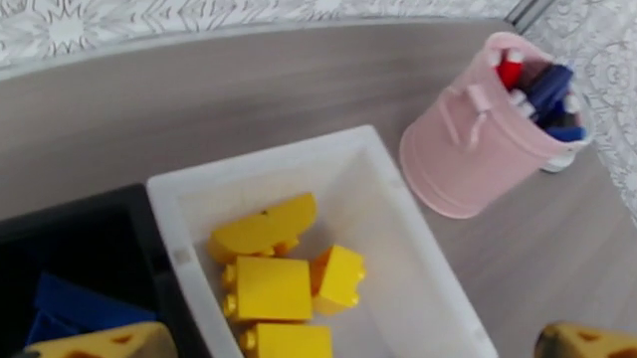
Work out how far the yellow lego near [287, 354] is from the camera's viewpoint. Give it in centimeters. The camera is 18.4 cm from the yellow lego near [287, 354].
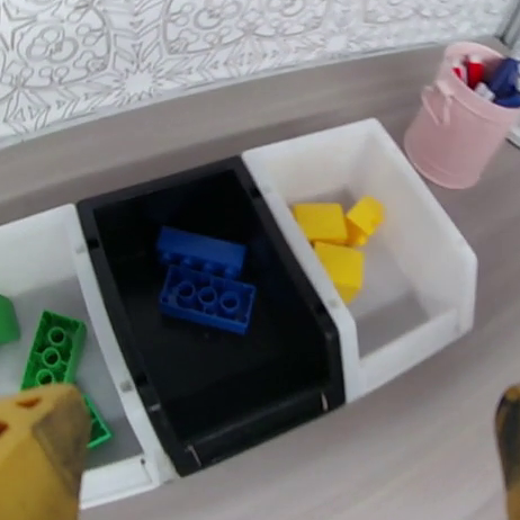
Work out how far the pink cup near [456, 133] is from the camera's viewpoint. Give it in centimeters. The camera is 40.5 cm from the pink cup near [456, 133].
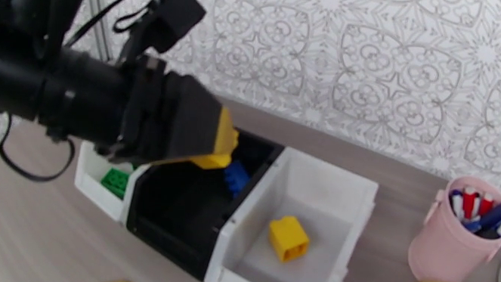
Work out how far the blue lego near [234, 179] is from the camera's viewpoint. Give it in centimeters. The camera is 40.8 cm from the blue lego near [234, 179].
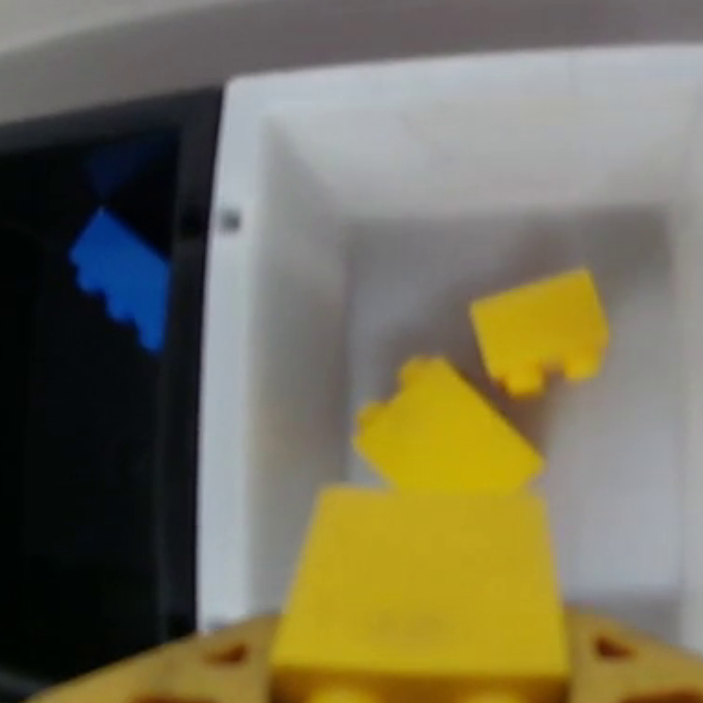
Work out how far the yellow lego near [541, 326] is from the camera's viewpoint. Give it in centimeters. The camera is 19.3 cm from the yellow lego near [541, 326].
